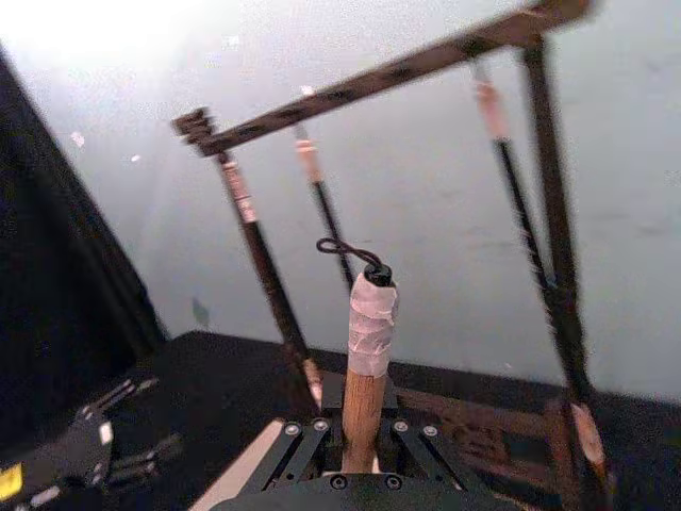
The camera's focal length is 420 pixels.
which nearer the surface at (x=60, y=303) vs the surface at (x=574, y=493) ... The surface at (x=574, y=493).
distance from the surface at (x=594, y=439) to the surface at (x=60, y=303) ... 988 mm.
front-most of the surface at (x=594, y=439), the surface at (x=381, y=38) ... The surface at (x=594, y=439).
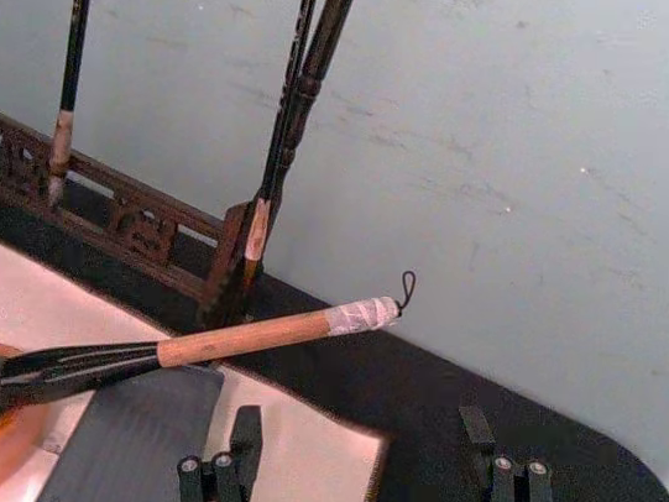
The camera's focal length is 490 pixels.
which nearer the surface at (x=31, y=5) vs the surface at (x=600, y=188) ... The surface at (x=600, y=188).
distance from the surface at (x=600, y=188) to the surface at (x=31, y=5) ... 549 mm.
front-most of the surface at (x=37, y=296), the surface at (x=313, y=209) ... The surface at (x=37, y=296).
